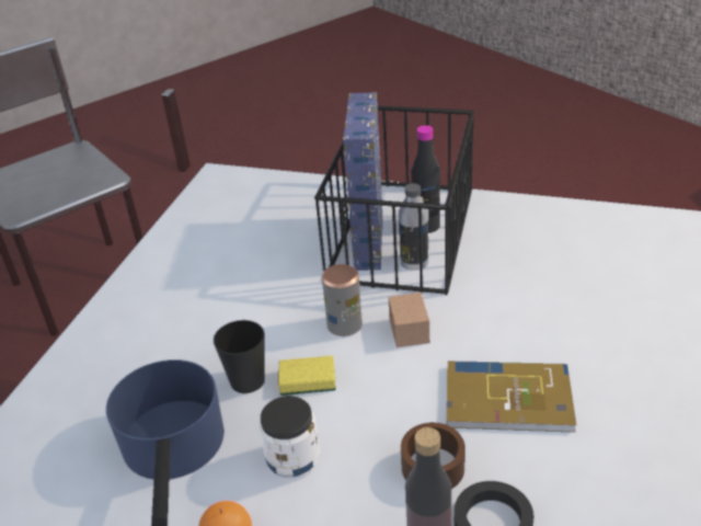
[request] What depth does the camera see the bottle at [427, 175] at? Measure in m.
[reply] 1.65
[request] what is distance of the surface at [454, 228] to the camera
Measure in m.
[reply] 1.58
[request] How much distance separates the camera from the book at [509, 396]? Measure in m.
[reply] 1.32
